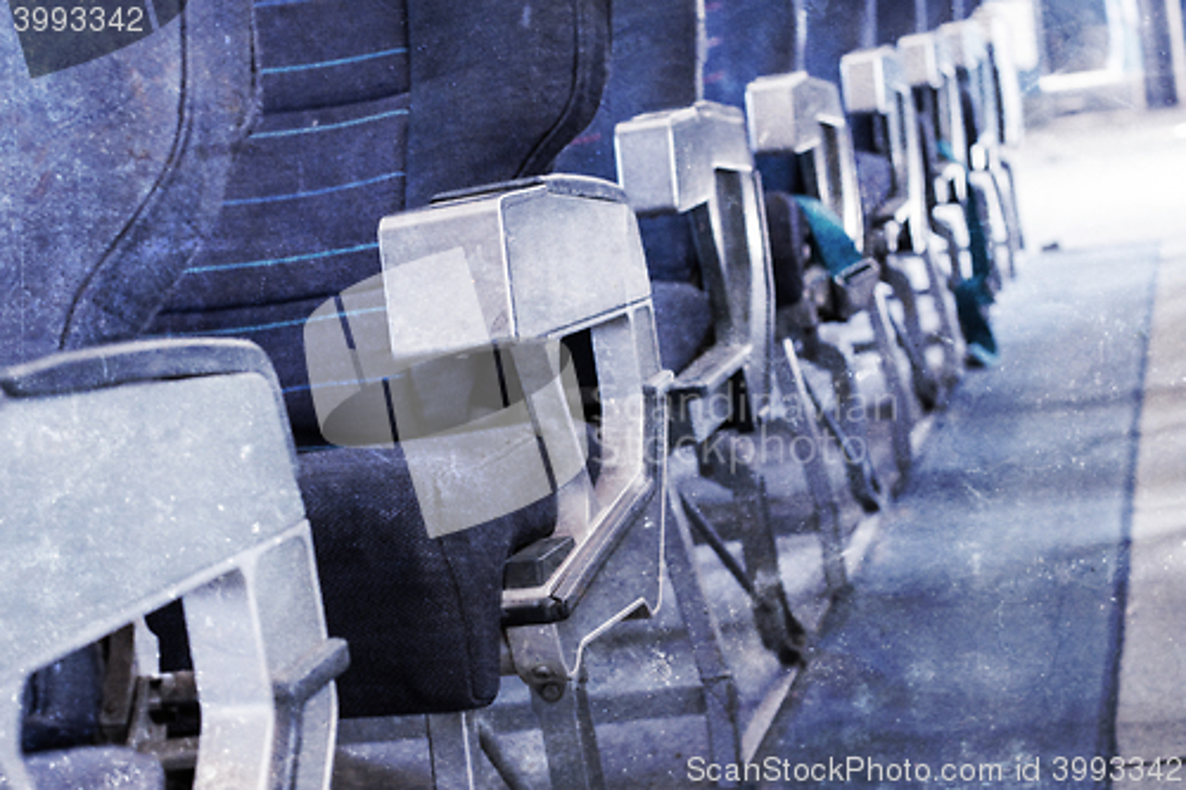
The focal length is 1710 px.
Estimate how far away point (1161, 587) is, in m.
1.940
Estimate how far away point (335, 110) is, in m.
1.999
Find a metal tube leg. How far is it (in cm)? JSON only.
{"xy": [703, 639], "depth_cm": 185.0}
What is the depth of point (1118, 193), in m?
1.931
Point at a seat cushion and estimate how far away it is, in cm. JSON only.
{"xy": [409, 584], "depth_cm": 121.3}
